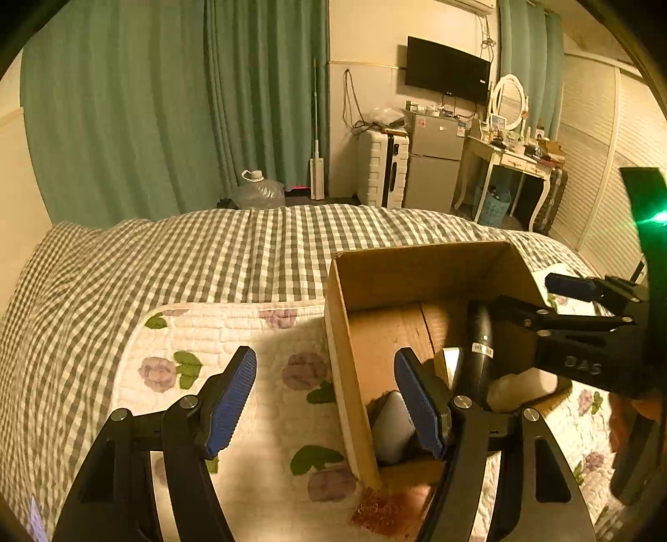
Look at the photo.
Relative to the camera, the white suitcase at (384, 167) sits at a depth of 1518 millimetres.
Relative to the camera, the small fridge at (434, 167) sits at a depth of 1533 millimetres.
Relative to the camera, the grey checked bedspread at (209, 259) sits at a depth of 347 millimetres.
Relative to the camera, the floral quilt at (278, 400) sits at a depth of 235 millimetres.
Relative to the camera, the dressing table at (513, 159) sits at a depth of 1320 millimetres.
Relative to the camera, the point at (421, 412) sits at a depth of 83 millimetres.
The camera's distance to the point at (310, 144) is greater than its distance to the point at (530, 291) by 1627 millimetres.
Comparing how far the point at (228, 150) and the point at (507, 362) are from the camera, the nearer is the point at (507, 362).
